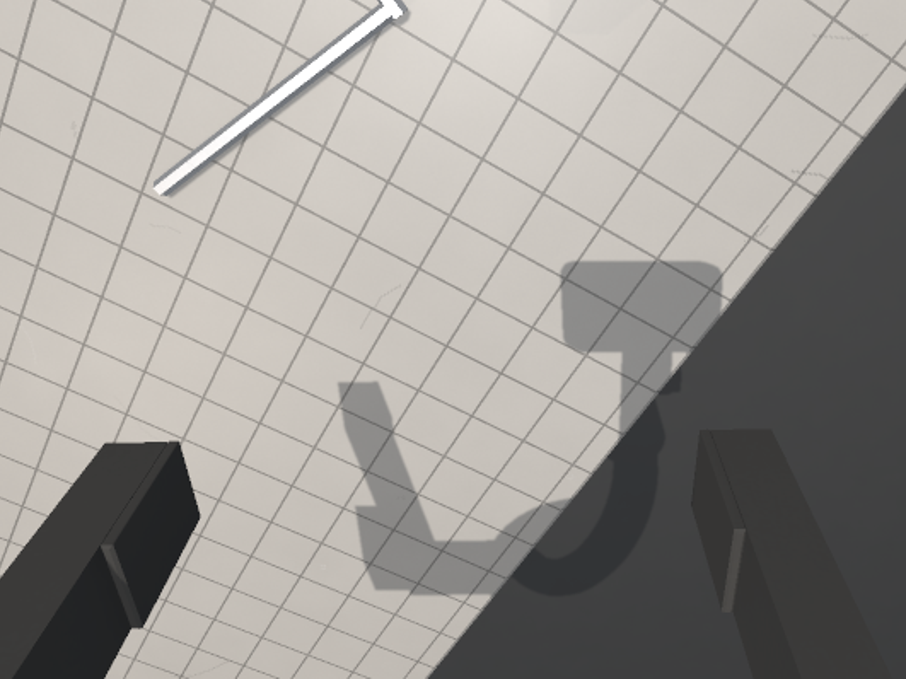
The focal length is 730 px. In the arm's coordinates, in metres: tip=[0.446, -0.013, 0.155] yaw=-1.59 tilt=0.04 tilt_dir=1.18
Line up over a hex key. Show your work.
Hex key: at (314, 63)
Where the gripper would land: (486, 257)
Error right in the image ≈ -0.041 m
Error up in the image ≈ 0.054 m
Image right, in the arm's axes = (cos(yaw), sin(yaw)) = (cos(-1.59), sin(-1.59)) = (-0.019, -1.000)
Image up, in the arm's axes = (-sin(yaw), cos(yaw)) = (1.000, -0.019)
Move = error right × image right + error up × image up = -0.041 × (-0.019, -1.000) + 0.054 × (1.000, -0.019) = (0.055, 0.040) m
Goal = tip + move = (0.446, -0.013) + (0.055, 0.040) = (0.501, 0.027) m
Distance to move = √(0.055² + 0.040²) = 0.068 m
Lined up to begin with (within 0.02 m)? 0.068 ≥ 0.02, so no
